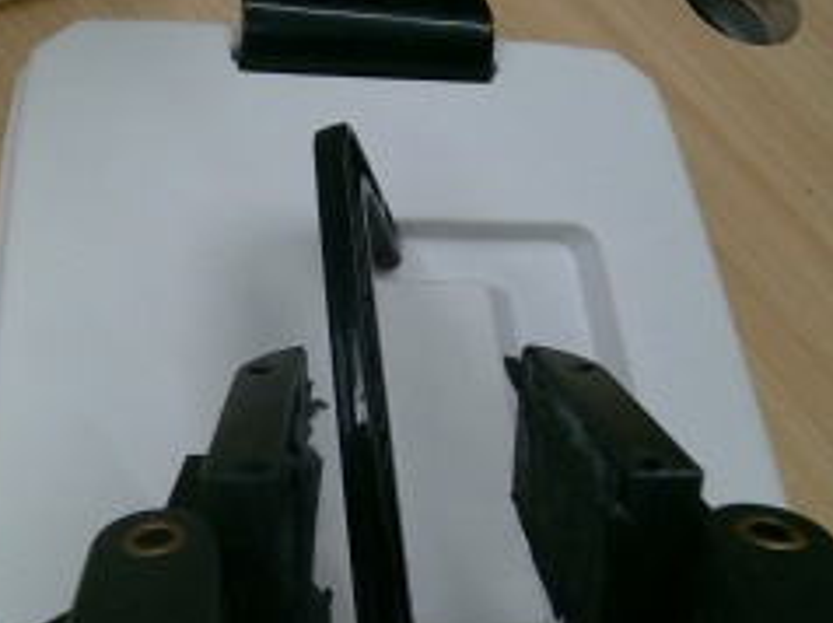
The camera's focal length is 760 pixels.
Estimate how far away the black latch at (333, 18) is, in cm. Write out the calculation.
Real span ≈ 6.6 cm
Edge pixels: (241, 13), (493, 27)
Span in pixels = √((493 - 241)² + (27 - 13)²) = 252 px
Depth = focal length × real span / span in pixels = 760 × 6.6 / 252 = 19.9 cm
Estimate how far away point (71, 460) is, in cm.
15.2
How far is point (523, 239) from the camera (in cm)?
19.5
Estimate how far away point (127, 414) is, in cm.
15.7
